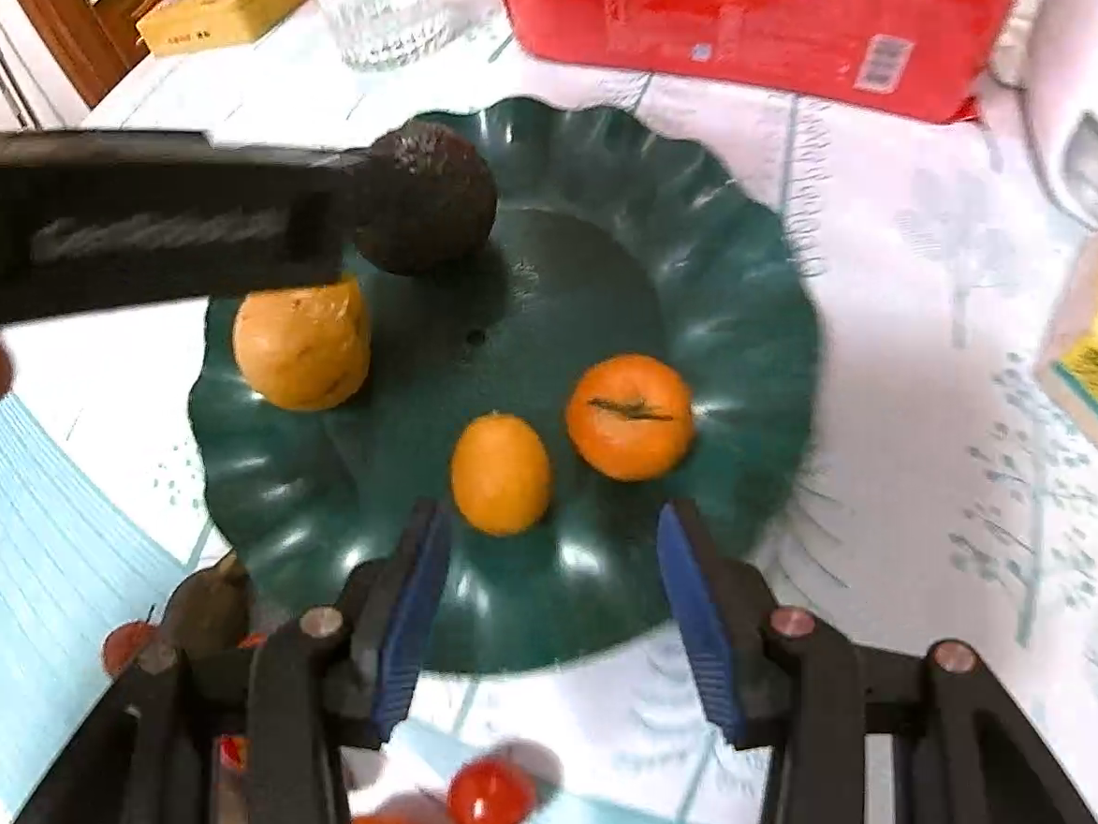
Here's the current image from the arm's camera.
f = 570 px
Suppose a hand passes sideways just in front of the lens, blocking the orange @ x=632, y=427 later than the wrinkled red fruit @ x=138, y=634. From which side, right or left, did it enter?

Left.

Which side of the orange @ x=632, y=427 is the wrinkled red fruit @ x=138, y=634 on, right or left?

Left.

